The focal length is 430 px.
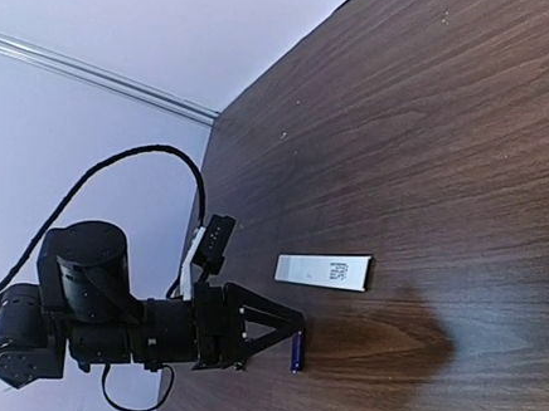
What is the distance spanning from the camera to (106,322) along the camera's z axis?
1.038ft

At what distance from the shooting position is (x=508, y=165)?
9.73 inches

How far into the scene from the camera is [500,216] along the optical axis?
0.24 metres

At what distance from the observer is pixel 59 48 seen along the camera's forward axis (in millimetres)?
788

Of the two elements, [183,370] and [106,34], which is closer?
[183,370]

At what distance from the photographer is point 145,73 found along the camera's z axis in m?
0.84

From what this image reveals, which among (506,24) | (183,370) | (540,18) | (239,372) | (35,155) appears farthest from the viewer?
(35,155)

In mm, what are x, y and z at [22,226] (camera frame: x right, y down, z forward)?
(-500, 37, 746)

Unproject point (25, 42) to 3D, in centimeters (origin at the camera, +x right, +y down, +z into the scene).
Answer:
(-54.0, -35.2, 77.2)

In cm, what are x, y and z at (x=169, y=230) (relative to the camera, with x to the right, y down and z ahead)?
(-22.2, 5.2, 88.5)

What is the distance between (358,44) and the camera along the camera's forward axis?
0.47 metres

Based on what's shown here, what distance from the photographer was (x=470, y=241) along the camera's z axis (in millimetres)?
258

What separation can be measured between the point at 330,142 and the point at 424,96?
0.449 feet

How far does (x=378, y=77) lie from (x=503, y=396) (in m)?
0.32

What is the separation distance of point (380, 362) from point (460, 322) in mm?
77

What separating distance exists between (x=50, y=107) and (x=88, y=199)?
21.8 centimetres

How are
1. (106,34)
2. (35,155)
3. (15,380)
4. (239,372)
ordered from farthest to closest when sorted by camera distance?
(35,155) > (106,34) > (239,372) > (15,380)

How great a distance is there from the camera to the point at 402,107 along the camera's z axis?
0.36 m

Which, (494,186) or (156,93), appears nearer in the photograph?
(494,186)

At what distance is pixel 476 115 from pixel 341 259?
0.17m

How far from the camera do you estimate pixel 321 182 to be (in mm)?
447

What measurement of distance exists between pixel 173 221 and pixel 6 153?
386 mm

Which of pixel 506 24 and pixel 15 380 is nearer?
pixel 506 24
